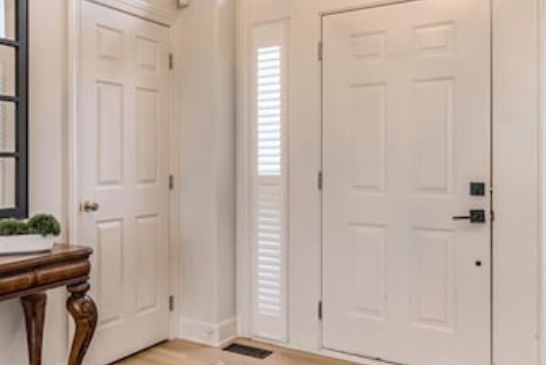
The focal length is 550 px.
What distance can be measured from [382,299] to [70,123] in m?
2.07

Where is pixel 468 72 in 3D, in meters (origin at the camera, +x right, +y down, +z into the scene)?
(1.04, -0.60, 3.10)

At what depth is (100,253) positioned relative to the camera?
3141 millimetres

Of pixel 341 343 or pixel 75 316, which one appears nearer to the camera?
pixel 75 316

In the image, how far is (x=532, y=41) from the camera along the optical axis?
2.94 m

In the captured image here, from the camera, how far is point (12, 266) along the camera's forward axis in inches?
82.9

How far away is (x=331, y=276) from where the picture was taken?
354cm

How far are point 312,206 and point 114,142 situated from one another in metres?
1.30

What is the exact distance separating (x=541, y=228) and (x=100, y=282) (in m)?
2.39

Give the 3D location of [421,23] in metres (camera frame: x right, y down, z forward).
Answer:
(0.83, -0.90, 3.20)

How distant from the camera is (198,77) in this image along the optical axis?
144 inches

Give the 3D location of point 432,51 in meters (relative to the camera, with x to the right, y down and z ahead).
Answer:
(0.88, -0.74, 3.19)

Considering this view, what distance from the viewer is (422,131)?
10.6ft

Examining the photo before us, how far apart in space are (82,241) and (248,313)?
1.33 meters

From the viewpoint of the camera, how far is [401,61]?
327 centimetres

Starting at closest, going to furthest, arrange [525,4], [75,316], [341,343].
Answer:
1. [75,316]
2. [525,4]
3. [341,343]

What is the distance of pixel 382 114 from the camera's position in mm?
3333

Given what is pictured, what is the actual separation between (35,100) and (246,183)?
1566mm

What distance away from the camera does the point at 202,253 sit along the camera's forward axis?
12.1ft

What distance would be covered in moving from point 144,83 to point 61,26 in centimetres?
73

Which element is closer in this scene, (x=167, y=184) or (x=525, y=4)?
(x=525, y=4)

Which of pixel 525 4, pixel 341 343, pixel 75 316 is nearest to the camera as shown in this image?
pixel 75 316
